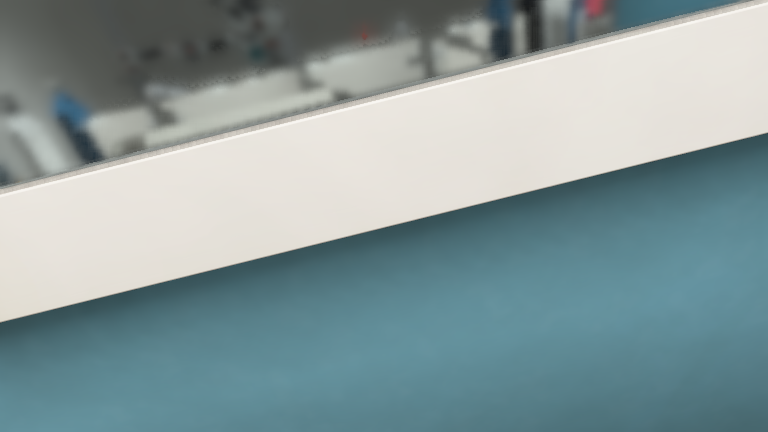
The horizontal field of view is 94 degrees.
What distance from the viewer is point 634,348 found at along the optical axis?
0.509m

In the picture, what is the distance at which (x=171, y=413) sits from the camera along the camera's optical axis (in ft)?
1.575

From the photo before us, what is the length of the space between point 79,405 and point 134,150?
1.357 feet

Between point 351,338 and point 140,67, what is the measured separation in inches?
14.04

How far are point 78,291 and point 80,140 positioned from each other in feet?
0.361

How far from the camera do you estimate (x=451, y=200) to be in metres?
0.262

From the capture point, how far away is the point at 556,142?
25.1 cm

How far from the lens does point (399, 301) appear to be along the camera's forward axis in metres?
0.440

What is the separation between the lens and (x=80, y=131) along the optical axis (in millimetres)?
249

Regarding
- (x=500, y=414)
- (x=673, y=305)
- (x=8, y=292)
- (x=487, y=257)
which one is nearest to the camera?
(x=8, y=292)

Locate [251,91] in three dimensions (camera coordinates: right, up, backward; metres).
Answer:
(-0.092, 0.086, -0.249)

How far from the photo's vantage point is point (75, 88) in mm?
238

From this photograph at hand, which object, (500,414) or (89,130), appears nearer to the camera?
(89,130)

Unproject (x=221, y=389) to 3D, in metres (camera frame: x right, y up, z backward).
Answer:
(-0.214, -0.228, -0.471)

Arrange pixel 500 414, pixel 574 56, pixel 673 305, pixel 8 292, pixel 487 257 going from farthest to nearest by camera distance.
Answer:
pixel 500 414 → pixel 673 305 → pixel 487 257 → pixel 8 292 → pixel 574 56

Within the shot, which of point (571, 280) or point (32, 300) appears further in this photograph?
point (571, 280)

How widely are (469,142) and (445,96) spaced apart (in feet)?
0.117

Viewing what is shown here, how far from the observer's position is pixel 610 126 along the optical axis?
0.821 feet

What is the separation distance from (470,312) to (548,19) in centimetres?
33.3

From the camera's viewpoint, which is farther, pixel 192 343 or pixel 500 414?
pixel 500 414

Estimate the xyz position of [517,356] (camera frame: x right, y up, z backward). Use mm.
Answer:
(184, -194, -495)

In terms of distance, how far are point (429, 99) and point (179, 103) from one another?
0.171 meters

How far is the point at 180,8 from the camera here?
22.6 centimetres
